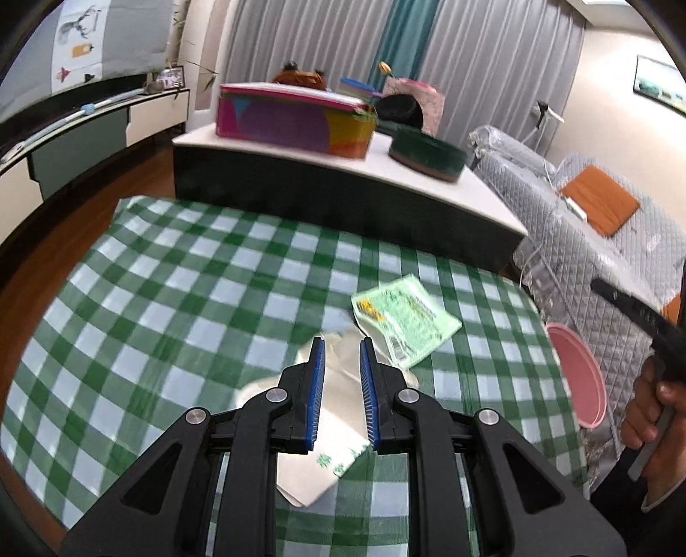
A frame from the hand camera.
the checked tablecloth at (171, 309) observed depth (cm): 22.4
distant one of the surface at (278, 221), the green printed packet at (405, 319): surface at (278, 221)
more distant of the white torn wrapper at (325, 454) / the surface at (555, 361): surface at (555, 361)
the surface at (484, 435) range from camera (cm): 5.5
the surface at (325, 155) farther than the surface at (284, 491) by (cm): 20.5
the surface at (372, 300) camera depth (cm): 30.1
the green printed packet at (405, 319) → the white torn wrapper at (325, 454) length (cm): 17.5
estimated depth of the surface at (122, 296) (cm): 21.1
